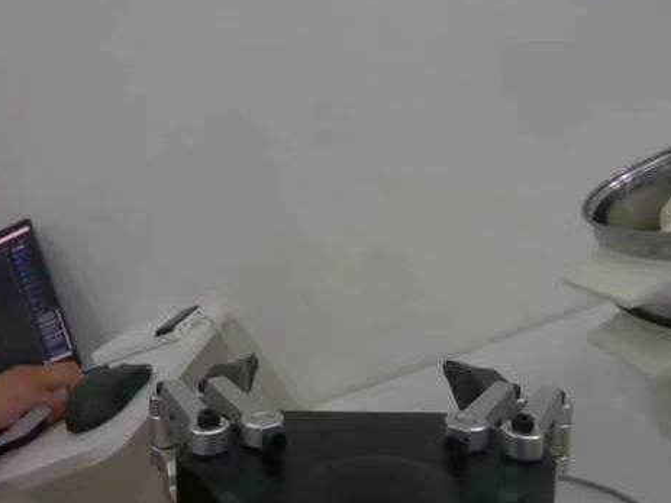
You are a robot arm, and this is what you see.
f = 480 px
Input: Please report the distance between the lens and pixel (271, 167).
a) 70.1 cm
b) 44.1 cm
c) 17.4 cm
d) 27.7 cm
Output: a)
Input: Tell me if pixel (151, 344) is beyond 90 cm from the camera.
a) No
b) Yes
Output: a)
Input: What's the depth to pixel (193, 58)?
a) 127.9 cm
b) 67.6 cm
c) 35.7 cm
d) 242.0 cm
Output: b)
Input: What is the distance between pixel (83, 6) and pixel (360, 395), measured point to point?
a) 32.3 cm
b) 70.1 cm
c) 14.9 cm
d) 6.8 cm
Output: b)
